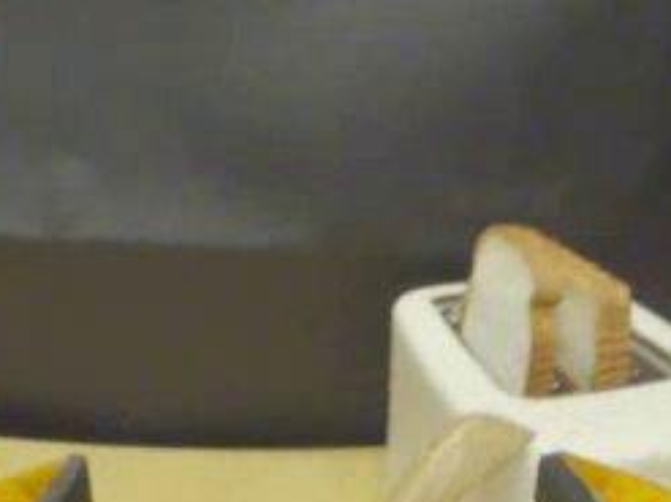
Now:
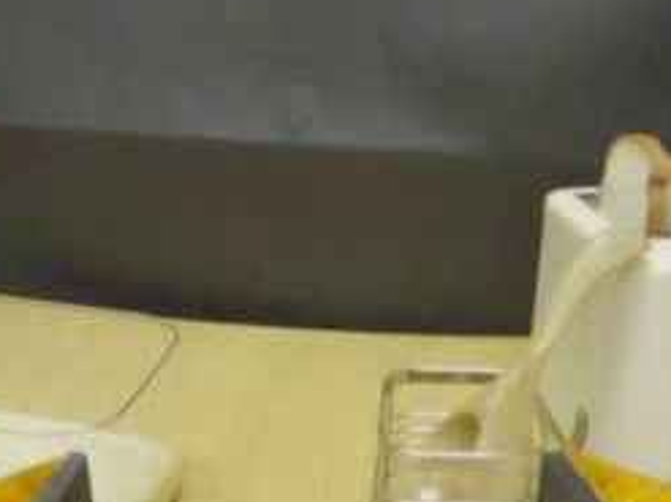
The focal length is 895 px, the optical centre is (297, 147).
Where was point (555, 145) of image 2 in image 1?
[407, 228]
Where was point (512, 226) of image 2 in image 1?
[353, 329]
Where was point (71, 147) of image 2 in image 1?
out of view
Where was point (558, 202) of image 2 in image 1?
[410, 314]
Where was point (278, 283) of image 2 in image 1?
[68, 402]
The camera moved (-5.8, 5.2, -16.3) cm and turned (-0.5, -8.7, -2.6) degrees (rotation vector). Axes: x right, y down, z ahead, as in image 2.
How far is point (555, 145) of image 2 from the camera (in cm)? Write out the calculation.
Match in image 1: (407, 228)
Lens distortion: too large to triangulate
Depth: about 65.5 cm
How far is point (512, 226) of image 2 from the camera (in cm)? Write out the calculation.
Match in image 1: (353, 329)
Lens distortion: too large to triangulate
Depth: about 67.8 cm
